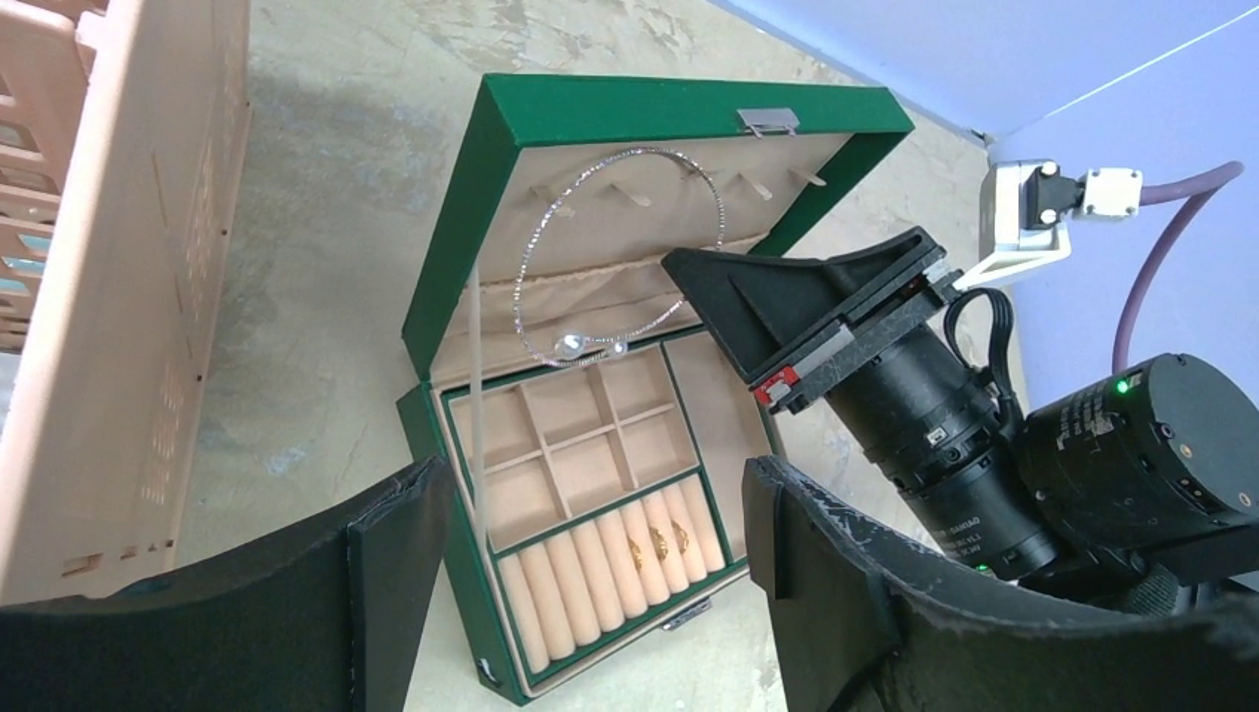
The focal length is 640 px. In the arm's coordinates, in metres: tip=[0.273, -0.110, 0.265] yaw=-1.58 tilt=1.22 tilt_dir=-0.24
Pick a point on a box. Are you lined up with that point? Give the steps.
Box: at (596, 540)
Where the gripper would land if lowered vertically: (383, 528)
Offset right in the image ~ 0.105 m
Offset up in the image ~ -0.005 m
Image right, in the arm's axes = (cos(yaw), sin(yaw)) = (cos(-1.58), sin(-1.58)) = (-0.009, -1.000)
Image up, in the arm's axes = (-sin(yaw), cos(yaw)) = (1.000, -0.009)
Move = offset right * image right + offset up * image up = 0.105 * (-0.009, -1.000) + (-0.005) * (1.000, -0.009) = (-0.006, -0.105) m
Target = tip + move = (0.273, -0.110) + (-0.006, -0.105) = (0.267, -0.215) m
Length of the move = sqrt((-0.006)**2 + (-0.105)**2) = 0.105 m
Lined up (within 0.02 m)? 0.105 >= 0.02, so no
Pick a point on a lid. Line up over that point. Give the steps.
Lid: at (749, 114)
Where the gripper would land if lowered vertically: (383, 528)
Offset right in the image ~ 0.074 m
Offset up in the image ~ 0.148 m
Image right, in the arm's axes = (cos(yaw), sin(yaw)) = (cos(-1.58), sin(-1.58)) = (-0.009, -1.000)
Image up, in the arm's axes = (-sin(yaw), cos(yaw)) = (1.000, -0.009)
Move = offset right * image right + offset up * image up = 0.074 * (-0.009, -1.000) + 0.148 * (1.000, -0.009) = (0.147, -0.075) m
Target = tip + move = (0.273, -0.110) + (0.147, -0.075) = (0.420, -0.185) m
Length of the move = sqrt(0.147**2 + (-0.075)**2) = 0.165 m
Lined up already (within 0.02 m)? 0.165 >= 0.02, so no
